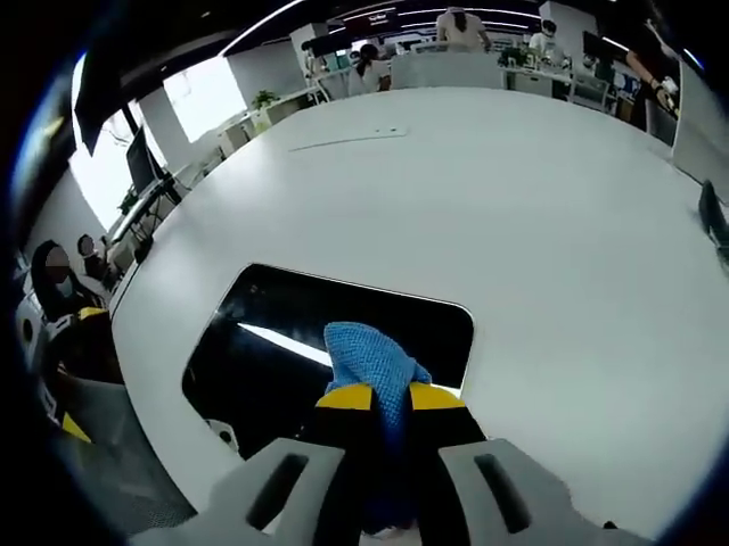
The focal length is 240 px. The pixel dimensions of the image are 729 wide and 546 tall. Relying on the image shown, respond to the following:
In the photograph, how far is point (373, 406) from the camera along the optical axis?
8.3 cm

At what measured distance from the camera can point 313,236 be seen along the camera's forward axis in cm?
24.4

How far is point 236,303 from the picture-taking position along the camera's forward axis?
20.5cm

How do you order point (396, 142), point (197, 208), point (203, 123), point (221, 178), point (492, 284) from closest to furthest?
point (492, 284) < point (396, 142) < point (197, 208) < point (221, 178) < point (203, 123)

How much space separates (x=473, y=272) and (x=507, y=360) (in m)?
0.072

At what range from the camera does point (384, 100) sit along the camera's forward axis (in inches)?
25.97

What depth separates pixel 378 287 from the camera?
0.183 metres

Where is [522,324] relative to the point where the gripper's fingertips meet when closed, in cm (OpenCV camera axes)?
(8.7, -2.3, 0.9)

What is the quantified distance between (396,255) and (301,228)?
4.90 inches

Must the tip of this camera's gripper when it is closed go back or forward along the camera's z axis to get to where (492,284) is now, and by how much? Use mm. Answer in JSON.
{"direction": "forward", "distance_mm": 33}

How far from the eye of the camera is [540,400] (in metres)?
0.103

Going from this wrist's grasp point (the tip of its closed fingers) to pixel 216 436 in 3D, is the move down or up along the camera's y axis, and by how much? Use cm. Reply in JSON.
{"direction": "down", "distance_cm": 7.3}

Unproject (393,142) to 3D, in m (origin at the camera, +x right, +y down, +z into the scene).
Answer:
(0.030, -0.230, 0.365)

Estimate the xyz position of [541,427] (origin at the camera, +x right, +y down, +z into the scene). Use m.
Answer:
(0.097, 0.088, 0.093)

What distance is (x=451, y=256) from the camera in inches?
7.29

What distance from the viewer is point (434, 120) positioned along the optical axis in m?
0.414

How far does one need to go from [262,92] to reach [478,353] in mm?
4745

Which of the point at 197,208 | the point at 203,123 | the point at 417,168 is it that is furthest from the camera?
the point at 203,123

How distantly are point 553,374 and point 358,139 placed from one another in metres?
0.474

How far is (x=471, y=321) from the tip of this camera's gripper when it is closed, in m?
0.057

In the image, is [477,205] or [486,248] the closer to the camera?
[486,248]

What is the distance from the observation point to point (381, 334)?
0.387 ft

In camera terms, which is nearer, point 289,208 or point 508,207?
point 508,207

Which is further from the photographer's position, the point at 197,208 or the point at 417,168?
the point at 197,208

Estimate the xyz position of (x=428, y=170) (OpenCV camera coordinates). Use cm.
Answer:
(6.7, -13.6, 27.8)

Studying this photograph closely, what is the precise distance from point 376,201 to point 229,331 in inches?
7.95

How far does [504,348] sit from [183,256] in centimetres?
46.2
